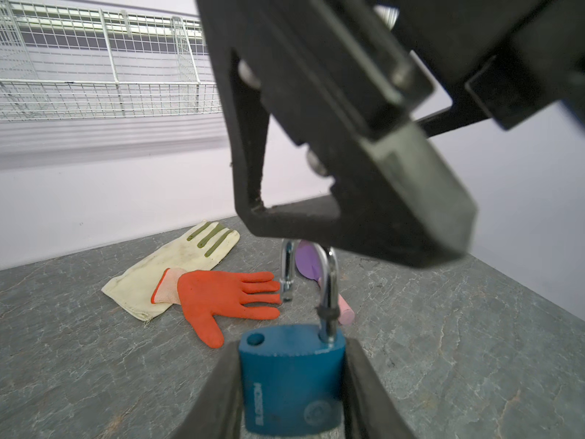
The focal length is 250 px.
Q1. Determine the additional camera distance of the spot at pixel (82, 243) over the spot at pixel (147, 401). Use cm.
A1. 23.2

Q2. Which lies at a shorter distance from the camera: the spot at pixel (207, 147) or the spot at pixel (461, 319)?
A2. spot at pixel (461, 319)

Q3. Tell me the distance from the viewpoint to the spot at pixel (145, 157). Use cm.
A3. 53.1

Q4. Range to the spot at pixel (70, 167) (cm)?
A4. 47.2

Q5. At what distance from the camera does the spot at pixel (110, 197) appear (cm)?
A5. 52.5

